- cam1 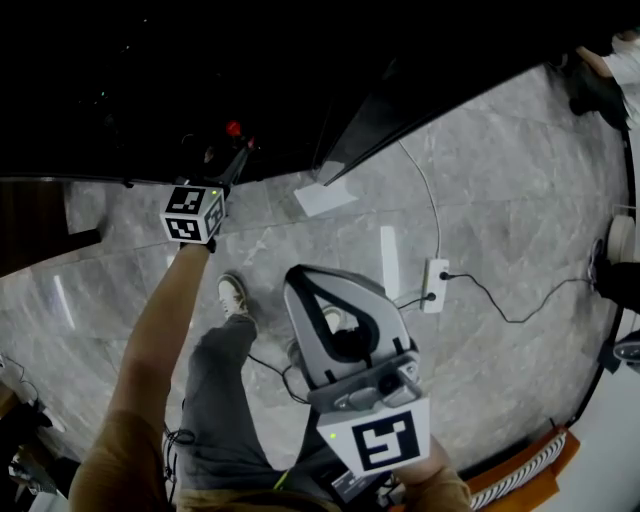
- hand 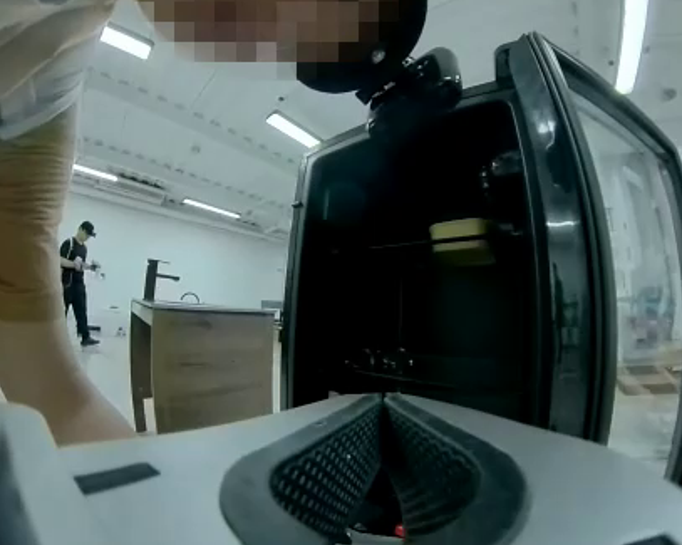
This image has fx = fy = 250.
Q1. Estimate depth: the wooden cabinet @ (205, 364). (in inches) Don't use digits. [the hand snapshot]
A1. Thirty-four inches.

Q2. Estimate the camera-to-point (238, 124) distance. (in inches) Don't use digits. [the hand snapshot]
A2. One hundred fifteen inches.

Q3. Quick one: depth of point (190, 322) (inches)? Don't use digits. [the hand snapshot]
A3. Thirty-three inches.

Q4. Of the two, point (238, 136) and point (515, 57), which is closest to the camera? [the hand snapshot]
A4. Point (515, 57).

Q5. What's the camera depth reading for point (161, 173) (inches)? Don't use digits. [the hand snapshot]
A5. One hundred fifty-six inches.

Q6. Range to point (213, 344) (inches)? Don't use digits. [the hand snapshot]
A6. Thirty-six inches.

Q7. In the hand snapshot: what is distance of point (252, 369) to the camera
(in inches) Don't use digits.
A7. Forty inches.

